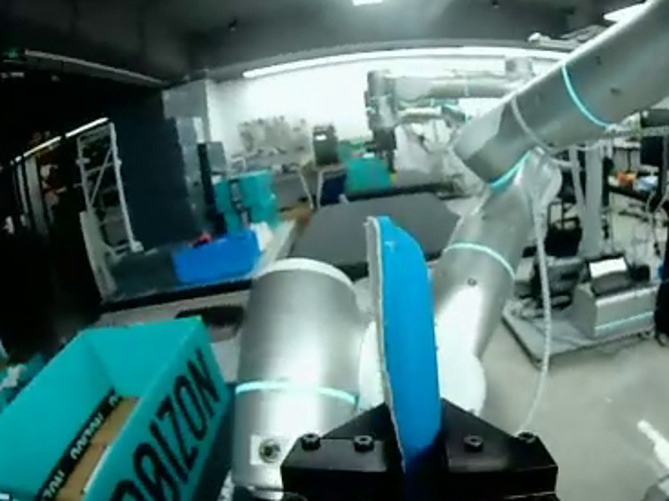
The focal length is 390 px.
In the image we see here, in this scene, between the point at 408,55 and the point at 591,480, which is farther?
the point at 408,55

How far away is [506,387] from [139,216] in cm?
193.4

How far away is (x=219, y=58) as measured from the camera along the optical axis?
4404 millimetres

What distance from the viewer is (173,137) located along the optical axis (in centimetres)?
164.1

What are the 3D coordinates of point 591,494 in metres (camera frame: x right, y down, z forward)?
(0.792, 0.810, 0.851)

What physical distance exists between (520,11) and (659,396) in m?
4.618

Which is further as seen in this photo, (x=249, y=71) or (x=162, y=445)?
(x=249, y=71)

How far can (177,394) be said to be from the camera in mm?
450

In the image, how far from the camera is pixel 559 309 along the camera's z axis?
1.850m

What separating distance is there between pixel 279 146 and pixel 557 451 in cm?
467.6

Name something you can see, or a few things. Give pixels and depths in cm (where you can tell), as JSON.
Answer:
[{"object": "shoebox", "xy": [117, 447], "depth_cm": 30.5}, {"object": "insole", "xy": [406, 347]}]

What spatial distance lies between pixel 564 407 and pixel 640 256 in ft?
3.976

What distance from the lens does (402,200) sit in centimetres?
219.6

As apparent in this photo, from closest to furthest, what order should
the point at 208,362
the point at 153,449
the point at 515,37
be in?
1. the point at 153,449
2. the point at 208,362
3. the point at 515,37

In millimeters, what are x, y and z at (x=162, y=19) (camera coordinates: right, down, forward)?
(-2084, -2558, 3450)

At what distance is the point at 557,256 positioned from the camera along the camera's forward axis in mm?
2045

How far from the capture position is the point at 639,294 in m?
1.432

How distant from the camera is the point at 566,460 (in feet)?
3.377
